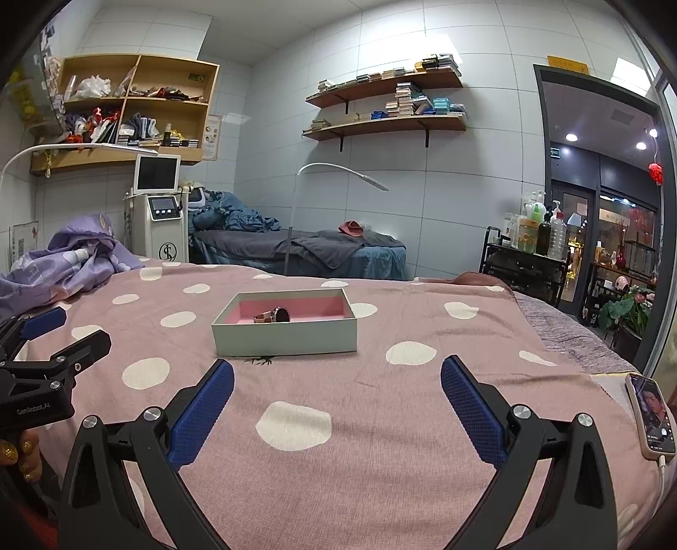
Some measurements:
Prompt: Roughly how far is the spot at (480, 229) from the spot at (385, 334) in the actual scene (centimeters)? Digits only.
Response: 120.0

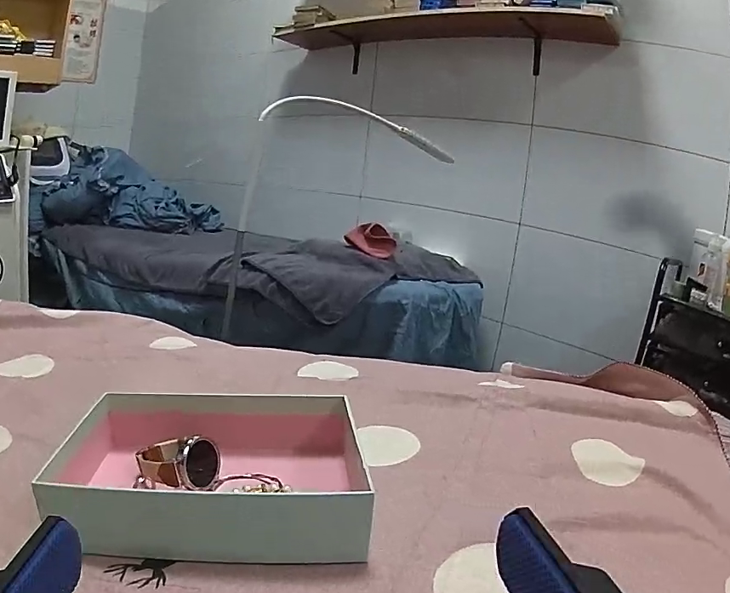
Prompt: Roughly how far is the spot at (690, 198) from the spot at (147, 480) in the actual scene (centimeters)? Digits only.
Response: 137.1

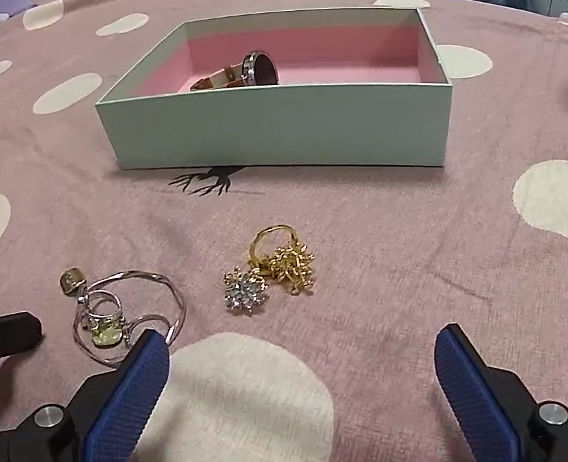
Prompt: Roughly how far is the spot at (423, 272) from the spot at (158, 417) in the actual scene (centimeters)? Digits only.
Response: 11.4

